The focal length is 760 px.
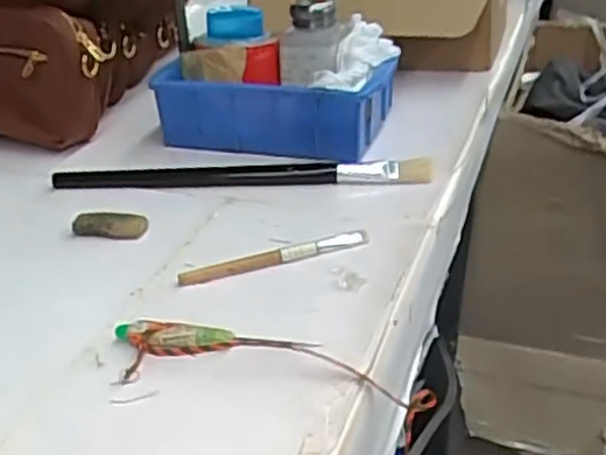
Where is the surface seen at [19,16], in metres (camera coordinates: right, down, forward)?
(-0.247, -0.183, 0.652)

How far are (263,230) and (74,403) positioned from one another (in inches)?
7.58

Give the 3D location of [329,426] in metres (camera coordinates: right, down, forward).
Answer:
(0.013, 0.096, 0.368)

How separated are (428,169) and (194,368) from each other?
288 millimetres

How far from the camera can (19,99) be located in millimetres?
678

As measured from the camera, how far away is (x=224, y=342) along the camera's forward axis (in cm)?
41.7

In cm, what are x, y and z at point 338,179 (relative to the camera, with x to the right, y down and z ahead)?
(2.8, -3.8, 60.2)

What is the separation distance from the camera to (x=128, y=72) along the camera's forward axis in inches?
33.00

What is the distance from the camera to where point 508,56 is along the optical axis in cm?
90.6

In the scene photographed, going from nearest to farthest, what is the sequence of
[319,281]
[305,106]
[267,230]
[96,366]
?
[96,366] → [319,281] → [267,230] → [305,106]

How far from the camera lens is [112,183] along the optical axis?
2.016 ft

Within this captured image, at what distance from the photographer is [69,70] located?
0.669 m

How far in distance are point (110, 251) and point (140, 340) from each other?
0.441 ft

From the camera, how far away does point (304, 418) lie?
0.373m

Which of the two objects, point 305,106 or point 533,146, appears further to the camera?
point 533,146

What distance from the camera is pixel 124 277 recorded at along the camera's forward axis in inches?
21.34

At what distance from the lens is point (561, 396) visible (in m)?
1.023

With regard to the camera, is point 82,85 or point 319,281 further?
point 82,85

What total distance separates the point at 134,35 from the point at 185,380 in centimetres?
51.5

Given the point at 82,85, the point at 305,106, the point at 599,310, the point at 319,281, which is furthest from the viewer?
the point at 599,310

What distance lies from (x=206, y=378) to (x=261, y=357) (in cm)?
3.1

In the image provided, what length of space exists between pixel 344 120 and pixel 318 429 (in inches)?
12.81

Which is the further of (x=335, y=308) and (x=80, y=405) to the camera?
(x=335, y=308)
